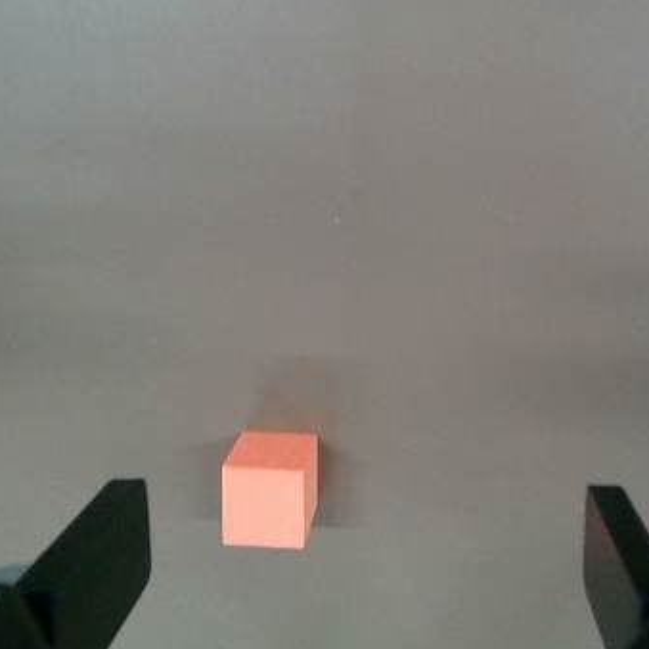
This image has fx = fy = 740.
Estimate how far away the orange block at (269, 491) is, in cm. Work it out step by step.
Actual size ≈ 8.3 cm
Endpoints: (269, 433), (269, 546)
Size in the image = 546 − 433 = 113 px
Distance from the camera = focal length × actual size / size in the image = 740 × 8.3 / 113 = 54.4 cm
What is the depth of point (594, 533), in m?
0.145
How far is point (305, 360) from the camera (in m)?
0.576
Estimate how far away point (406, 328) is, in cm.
56.9
